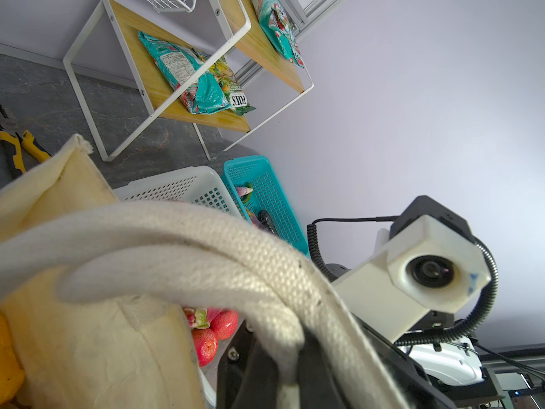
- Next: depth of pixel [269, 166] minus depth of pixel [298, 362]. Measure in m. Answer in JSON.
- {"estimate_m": 0.713}
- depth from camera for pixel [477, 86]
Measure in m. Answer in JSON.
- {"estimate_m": 0.541}
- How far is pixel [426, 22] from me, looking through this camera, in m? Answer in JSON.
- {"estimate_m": 0.561}
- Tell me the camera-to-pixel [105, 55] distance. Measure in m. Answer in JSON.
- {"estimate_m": 0.487}
